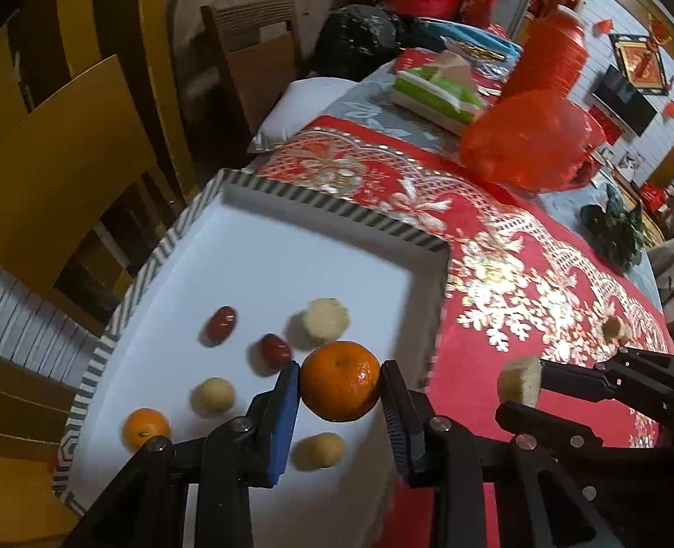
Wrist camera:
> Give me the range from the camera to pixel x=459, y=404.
approx. 201 mm
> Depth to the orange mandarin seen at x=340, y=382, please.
approx. 103 mm
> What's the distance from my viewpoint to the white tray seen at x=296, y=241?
approx. 258 mm
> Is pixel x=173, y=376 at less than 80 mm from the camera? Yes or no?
no
